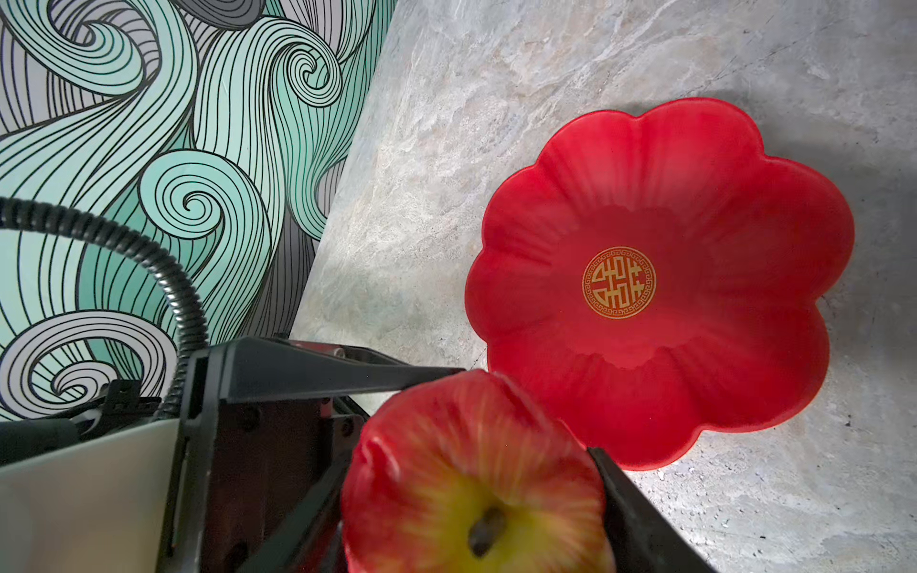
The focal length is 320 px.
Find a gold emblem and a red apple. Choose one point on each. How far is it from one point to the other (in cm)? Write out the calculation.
Gold emblem: at (619, 283), depth: about 28.0 cm
Red apple: at (472, 476), depth: about 7.0 cm
Difference across the image: about 13.3 cm
Depth difference = 28.0 - 7.0 = 21.0 cm
Straight-line distance = sqrt(difference across the image^2 + depth difference^2) = sqrt(13.3^2 + 21.0^2) = 24.9 cm
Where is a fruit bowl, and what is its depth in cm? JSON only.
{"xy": [774, 238], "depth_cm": 20.5}
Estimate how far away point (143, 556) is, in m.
0.098
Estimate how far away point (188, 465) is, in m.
0.107
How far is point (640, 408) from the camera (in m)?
0.230
